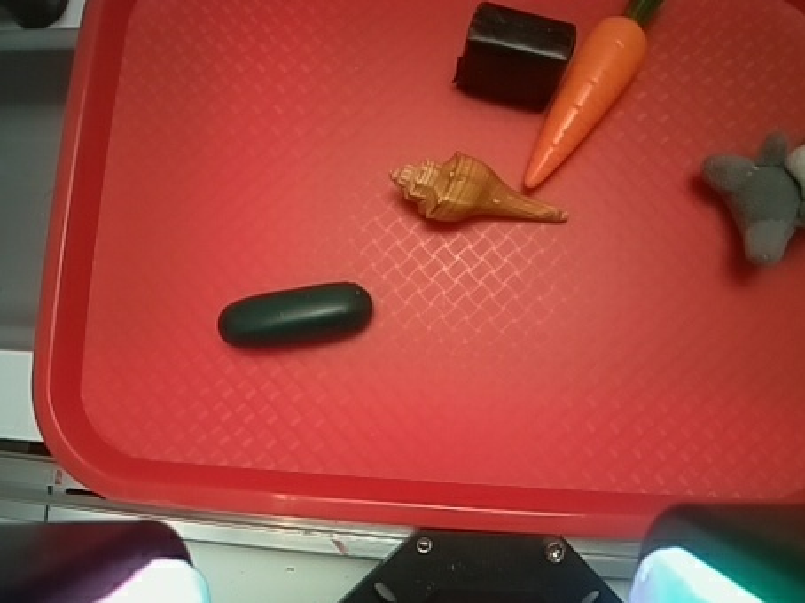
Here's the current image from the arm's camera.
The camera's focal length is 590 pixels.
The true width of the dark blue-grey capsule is 27 mm.
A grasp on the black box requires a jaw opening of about 47 mm.
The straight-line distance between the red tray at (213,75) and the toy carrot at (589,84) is 196 mm.
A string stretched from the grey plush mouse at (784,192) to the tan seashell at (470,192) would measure 149 mm.
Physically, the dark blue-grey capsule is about 76 mm in length.
